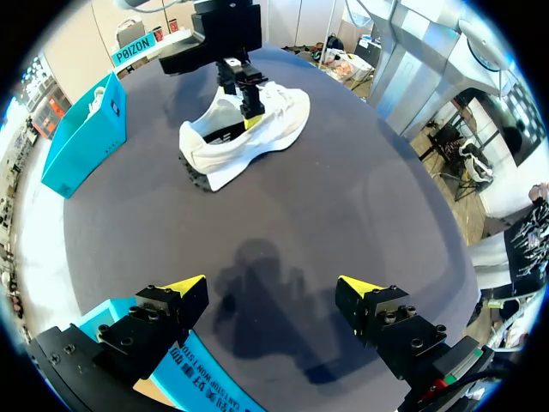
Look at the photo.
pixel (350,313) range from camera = 8.5 cm
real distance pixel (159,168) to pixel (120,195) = 11.5 cm
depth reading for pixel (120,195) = 29.6 cm
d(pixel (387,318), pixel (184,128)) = 28.7 cm
